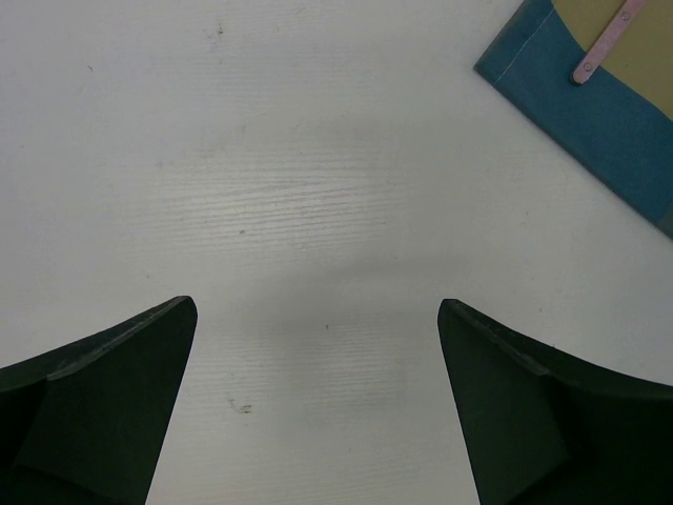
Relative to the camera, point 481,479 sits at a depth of 4 inches.
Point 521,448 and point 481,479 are 1 inch apart.
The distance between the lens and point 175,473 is 12 inches.
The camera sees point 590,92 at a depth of 12 inches.
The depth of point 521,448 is 3 inches.
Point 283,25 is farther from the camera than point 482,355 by 7 inches.
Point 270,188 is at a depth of 12 inches.
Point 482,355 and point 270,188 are 9 inches apart.
